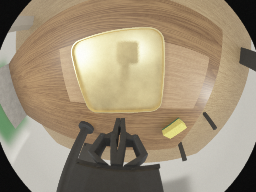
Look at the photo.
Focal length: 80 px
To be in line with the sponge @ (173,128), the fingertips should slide 22.1 cm right.
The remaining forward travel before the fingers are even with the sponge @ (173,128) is 12.5 cm.
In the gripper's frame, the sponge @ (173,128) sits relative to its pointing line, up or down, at 16.1 cm down.
